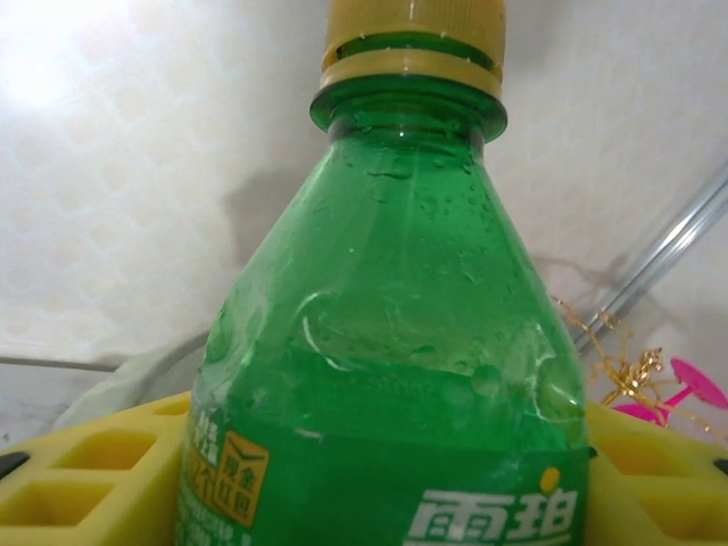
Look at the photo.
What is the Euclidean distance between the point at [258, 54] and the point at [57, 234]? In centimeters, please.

25.9 centimeters

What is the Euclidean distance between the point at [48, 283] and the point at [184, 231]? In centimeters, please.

15.1 centimeters

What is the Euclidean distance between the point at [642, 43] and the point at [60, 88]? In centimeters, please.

55.4 centimeters

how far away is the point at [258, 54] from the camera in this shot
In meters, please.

0.370 meters

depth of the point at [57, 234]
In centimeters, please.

42.3 centimeters

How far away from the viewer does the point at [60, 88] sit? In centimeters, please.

34.7 centimeters

